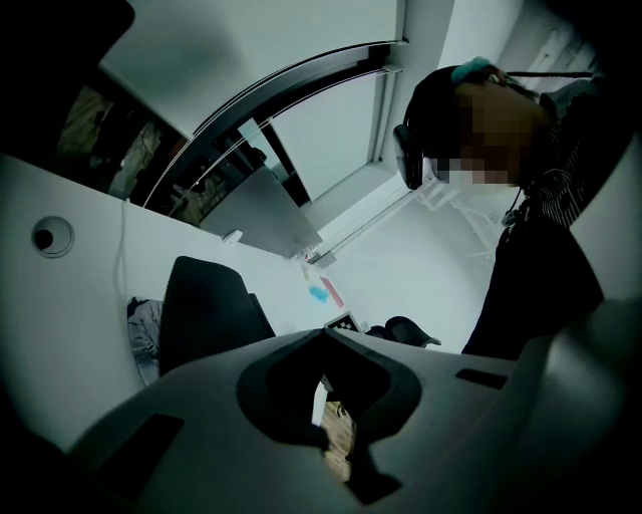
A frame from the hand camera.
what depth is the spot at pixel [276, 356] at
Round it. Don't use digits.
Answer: Seven centimetres
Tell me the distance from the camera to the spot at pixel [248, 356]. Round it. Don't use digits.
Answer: Six centimetres
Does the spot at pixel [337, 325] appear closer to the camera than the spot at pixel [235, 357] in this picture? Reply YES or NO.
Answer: NO
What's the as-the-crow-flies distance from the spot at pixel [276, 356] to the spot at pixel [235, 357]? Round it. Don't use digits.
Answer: Two centimetres
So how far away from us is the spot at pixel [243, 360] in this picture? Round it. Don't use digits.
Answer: Six centimetres
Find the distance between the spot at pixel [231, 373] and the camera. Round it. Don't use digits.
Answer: Five centimetres
